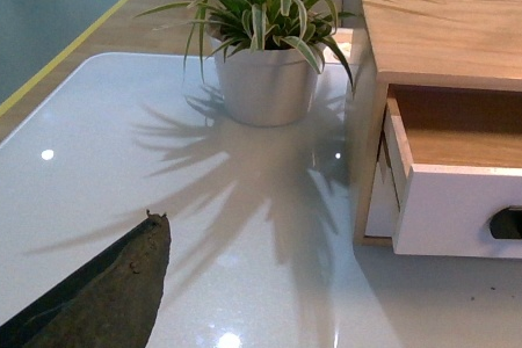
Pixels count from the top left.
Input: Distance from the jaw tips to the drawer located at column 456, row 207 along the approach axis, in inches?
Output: about 6.7 in
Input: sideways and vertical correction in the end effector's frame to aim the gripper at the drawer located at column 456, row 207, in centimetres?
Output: right 8.6 cm / down 12.8 cm
